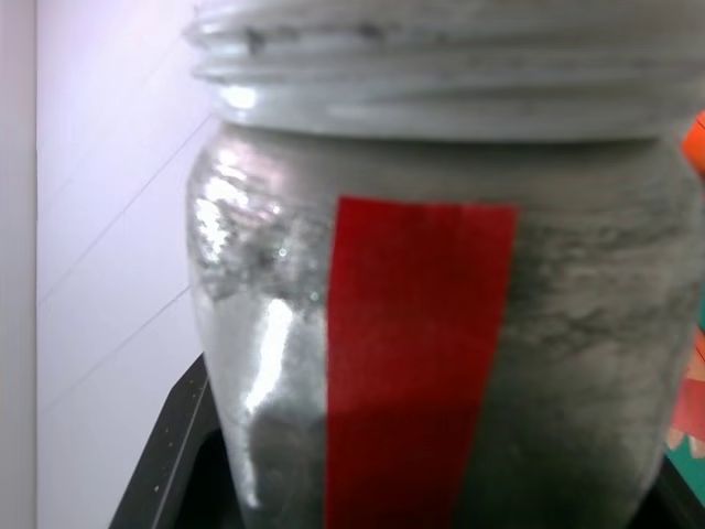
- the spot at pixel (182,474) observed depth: 5.8 cm.
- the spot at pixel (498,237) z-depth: 4.7 cm.
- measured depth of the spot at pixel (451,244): 4.4 cm.
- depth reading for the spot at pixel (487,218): 4.7 cm.
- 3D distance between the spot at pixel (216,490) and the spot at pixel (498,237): 5.3 cm.
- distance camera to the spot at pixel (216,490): 6.3 cm.
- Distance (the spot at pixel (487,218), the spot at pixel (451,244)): 0.6 cm.
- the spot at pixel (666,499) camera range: 6.4 cm.
